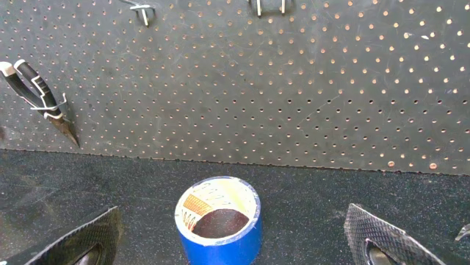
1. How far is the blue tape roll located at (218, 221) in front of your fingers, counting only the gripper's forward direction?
Estimated 13.6 cm.
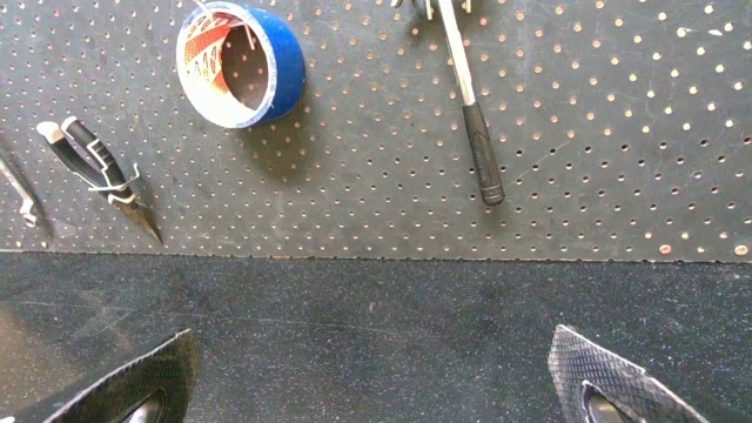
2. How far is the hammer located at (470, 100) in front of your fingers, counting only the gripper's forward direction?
Estimated 24.3 cm.
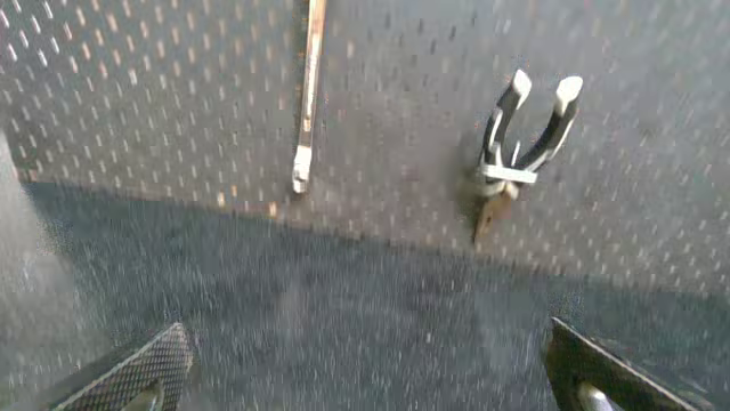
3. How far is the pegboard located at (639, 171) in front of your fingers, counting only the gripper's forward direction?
Estimated 24.7 cm.
